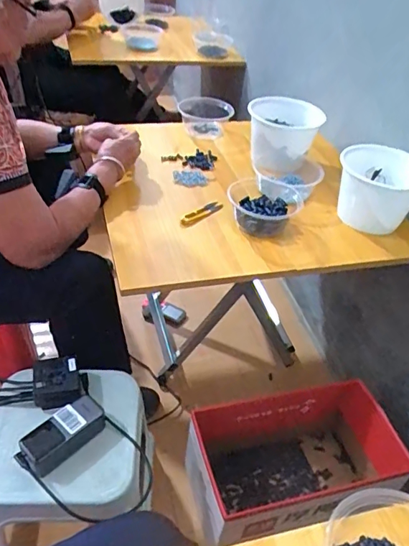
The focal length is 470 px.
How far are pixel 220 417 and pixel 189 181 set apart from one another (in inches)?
19.72

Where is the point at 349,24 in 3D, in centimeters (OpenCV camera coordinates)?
(34.8, -59.8, 114.0)

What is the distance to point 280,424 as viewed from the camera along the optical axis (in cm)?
101.3

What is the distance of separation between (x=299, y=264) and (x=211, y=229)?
191 millimetres

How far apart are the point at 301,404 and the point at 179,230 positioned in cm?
44.9

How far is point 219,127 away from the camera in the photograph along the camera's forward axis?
122.1cm

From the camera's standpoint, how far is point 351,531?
47.4cm

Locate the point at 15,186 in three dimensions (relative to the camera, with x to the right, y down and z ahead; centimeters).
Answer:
(-31.4, -14.4, 78.2)

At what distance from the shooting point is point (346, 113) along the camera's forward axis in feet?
3.703

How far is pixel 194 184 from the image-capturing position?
101.8 centimetres

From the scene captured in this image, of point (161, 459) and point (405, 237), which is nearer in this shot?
point (405, 237)

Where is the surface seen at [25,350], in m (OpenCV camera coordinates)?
(-0.414, 0.178, 1.089)

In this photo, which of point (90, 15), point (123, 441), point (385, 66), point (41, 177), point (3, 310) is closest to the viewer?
point (123, 441)

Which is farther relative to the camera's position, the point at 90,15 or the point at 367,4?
the point at 90,15

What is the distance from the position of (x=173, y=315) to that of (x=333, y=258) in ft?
2.230

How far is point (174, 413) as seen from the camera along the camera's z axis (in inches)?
45.31

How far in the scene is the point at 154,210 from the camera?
92.7cm

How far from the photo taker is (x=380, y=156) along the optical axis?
0.931 metres

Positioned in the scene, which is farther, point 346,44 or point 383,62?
point 346,44

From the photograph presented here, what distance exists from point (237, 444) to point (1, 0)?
3.112 ft

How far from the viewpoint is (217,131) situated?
1.225 metres

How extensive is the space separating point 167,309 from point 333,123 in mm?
685

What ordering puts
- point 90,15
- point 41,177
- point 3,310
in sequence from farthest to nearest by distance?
point 90,15 → point 41,177 → point 3,310
